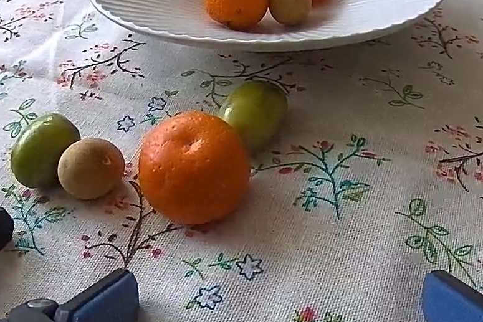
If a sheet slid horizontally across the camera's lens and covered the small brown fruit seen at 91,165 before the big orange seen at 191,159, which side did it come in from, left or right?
left
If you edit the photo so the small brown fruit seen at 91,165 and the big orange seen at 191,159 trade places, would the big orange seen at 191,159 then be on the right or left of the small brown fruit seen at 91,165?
left
